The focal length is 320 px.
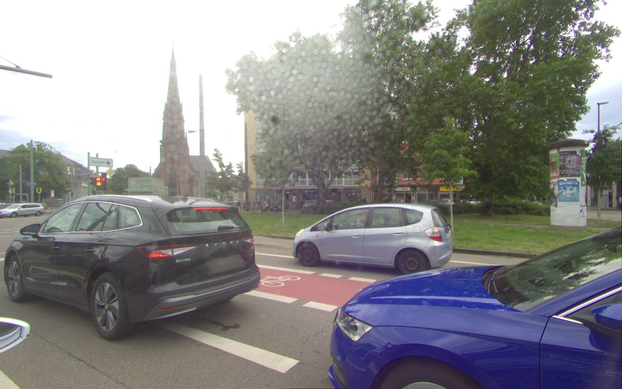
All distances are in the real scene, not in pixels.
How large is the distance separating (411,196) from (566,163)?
41171 millimetres

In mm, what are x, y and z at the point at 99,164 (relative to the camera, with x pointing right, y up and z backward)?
(-12848, 2073, -19332)

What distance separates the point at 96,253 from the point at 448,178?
13.8 meters

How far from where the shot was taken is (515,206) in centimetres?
2942

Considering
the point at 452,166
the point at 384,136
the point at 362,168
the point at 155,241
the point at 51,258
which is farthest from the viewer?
the point at 362,168

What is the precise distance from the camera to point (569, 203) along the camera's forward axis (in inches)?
585

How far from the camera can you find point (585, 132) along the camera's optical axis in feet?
65.8

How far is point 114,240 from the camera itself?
11.9 ft

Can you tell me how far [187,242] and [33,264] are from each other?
2.86m

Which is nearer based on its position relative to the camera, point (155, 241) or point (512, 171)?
point (155, 241)

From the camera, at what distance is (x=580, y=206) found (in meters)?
14.7

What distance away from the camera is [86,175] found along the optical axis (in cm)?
4745

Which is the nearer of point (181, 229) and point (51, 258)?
point (181, 229)

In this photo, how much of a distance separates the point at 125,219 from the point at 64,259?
1.05m

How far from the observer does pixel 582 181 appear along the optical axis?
14.7 metres

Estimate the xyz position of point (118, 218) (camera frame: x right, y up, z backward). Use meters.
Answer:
(-2.34, -0.21, -3.85)

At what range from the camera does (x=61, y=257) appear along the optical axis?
410cm

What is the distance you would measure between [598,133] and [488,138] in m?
7.07

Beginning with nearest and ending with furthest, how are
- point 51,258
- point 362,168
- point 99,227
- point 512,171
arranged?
point 99,227 < point 51,258 < point 512,171 < point 362,168

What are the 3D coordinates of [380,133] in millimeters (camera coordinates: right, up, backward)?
(6597, 6139, -30516)

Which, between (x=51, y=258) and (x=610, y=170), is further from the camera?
(x=610, y=170)

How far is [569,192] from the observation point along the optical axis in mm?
14854

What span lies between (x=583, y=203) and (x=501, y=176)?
1087 cm
